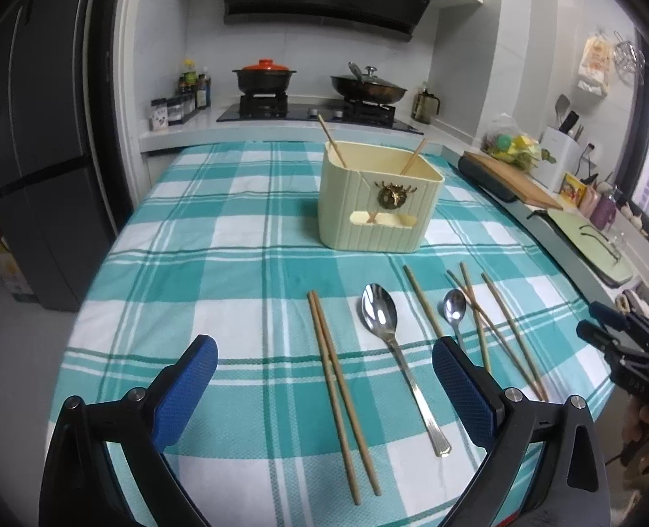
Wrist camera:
(1) What's the distance from my viewpoint to point (x=377, y=444)?
1. 7.2 inches
2. 54.0 inches
3. 27.5 inches
4. 14.0 inches
Solution: 1
(2) Seen from the camera, which is farther off, point (x=296, y=240) or point (x=464, y=466)?
1. point (x=296, y=240)
2. point (x=464, y=466)
Solution: 1
(3) What is the depth value of point (x=195, y=189)?
1. 43.3 inches
2. 28.4 inches
3. 18.6 inches
4. 66.0 inches
Solution: 3
(4) Find the depth of point (x=149, y=93).
1. 23.4 inches
2. 11.7 inches
3. 46.5 inches
4. 5.9 inches
Solution: 1
(5) What's the distance from my viewpoint to point (x=128, y=324)?
1. 4.5 inches
2. 9.2 inches
Solution: 2
(6) From where this photo was taken, how far away is point (x=429, y=396)?
1. 8.6 inches
2. 12.7 inches
Solution: 1
